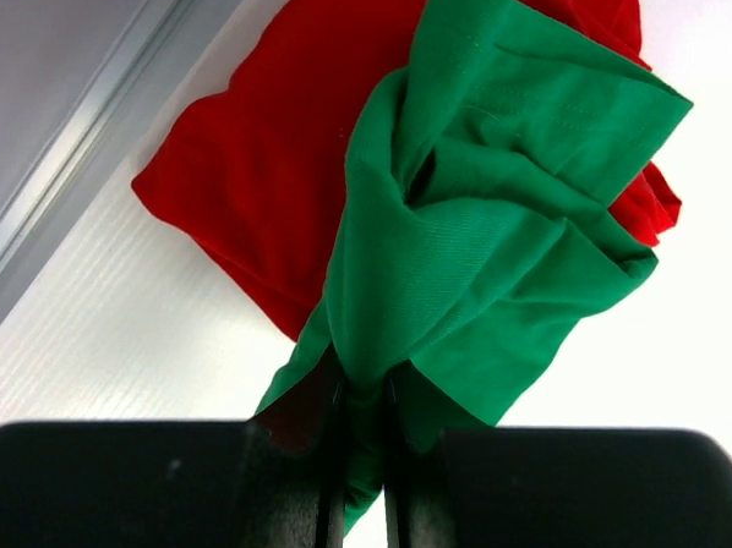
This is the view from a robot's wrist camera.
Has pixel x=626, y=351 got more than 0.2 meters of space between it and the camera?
yes
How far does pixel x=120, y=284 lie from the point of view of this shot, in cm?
roughly 24.9 centimeters
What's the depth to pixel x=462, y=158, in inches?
roughly 6.7 inches
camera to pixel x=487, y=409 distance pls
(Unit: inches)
roughly 8.5 inches
